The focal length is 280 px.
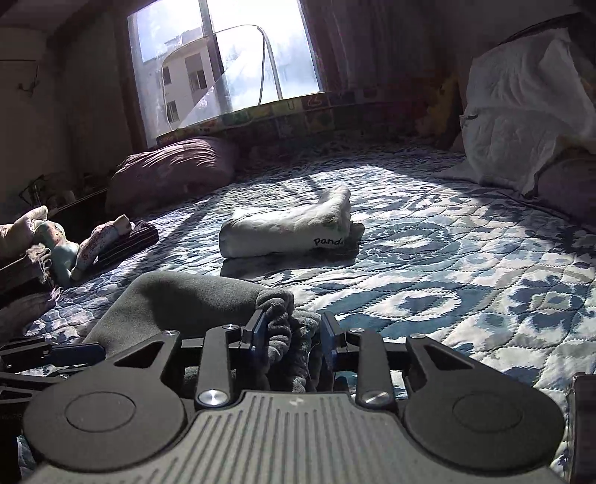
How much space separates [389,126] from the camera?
5.270 feet

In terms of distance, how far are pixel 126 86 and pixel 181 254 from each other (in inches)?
77.81

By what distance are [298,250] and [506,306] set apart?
284 mm

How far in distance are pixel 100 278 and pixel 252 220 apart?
374 mm

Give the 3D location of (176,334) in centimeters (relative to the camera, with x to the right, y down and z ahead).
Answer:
(-4.1, 2.9, 8.7)

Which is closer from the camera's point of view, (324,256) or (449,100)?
(324,256)

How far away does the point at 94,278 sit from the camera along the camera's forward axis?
49.8 centimetres

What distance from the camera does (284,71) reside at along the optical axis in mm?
1538

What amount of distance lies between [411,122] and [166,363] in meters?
1.914

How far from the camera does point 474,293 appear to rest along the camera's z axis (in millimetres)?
233

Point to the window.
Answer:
(227, 63)

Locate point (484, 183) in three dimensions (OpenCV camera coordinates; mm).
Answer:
(457, -164, 540)

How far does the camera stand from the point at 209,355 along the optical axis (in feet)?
0.253

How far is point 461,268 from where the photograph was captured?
0.282 metres

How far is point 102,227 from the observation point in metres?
0.575

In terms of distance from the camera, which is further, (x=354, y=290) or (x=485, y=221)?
(x=485, y=221)

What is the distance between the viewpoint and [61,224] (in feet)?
4.044

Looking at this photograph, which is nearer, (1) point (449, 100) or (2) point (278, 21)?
(1) point (449, 100)
